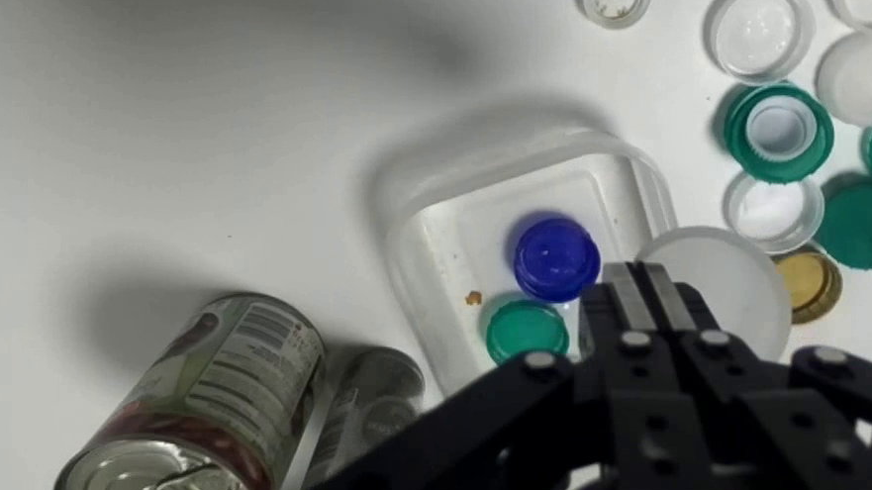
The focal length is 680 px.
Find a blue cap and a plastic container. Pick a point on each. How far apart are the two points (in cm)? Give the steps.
Blue cap: at (555, 252), depth: about 31.5 cm
Plastic container: at (521, 163), depth: about 30.5 cm
Gap across the image: about 4.4 cm
Depth gap = 31.5 - 30.5 = 1.0 cm
Straight-line distance = sqrt(gap across the image^2 + depth gap^2) = sqrt(4.4^2 + 1.0^2) = 4.5 cm
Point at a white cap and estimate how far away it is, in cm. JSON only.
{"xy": [868, 69], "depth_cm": 28.3}
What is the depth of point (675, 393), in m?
0.11
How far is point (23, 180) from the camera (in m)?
0.31
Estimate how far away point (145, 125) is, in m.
0.30
